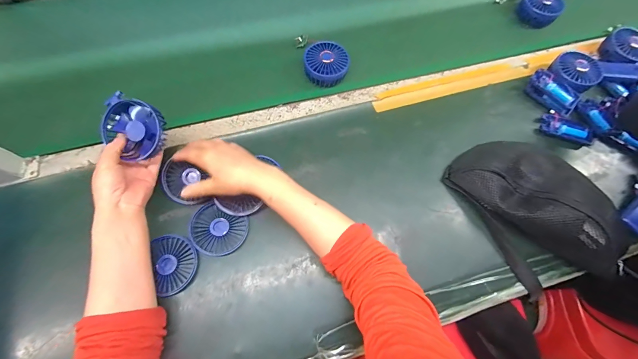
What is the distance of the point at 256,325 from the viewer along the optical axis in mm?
427

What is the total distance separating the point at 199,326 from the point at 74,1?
755 mm

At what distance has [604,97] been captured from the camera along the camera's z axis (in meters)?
0.57

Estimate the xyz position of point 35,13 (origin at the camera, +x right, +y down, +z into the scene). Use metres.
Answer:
(-0.626, -0.366, 0.639)

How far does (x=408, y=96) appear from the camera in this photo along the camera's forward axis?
569 mm

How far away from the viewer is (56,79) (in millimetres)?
546

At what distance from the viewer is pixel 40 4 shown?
2.100ft

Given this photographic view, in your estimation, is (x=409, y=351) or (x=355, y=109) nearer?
(x=409, y=351)

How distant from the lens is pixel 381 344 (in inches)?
11.03

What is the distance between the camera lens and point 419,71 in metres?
0.63

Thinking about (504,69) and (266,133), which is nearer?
(266,133)

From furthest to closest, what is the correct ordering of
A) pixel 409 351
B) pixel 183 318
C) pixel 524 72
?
1. pixel 524 72
2. pixel 183 318
3. pixel 409 351

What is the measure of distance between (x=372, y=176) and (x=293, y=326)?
281 millimetres

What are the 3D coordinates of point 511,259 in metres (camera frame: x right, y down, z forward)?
(0.315, 0.131, 0.474)

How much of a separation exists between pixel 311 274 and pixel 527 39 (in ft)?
2.27

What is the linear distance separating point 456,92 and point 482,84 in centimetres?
6.3

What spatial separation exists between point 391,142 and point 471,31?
336 mm

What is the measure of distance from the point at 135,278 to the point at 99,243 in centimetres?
6.5

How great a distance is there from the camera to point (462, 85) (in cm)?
58.3

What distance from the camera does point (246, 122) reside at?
53.9 cm

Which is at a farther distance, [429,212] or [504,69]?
[504,69]

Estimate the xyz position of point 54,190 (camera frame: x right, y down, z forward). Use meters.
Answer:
(-0.441, 0.018, 0.482)

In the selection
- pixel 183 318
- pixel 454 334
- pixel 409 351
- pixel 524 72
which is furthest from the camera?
pixel 454 334
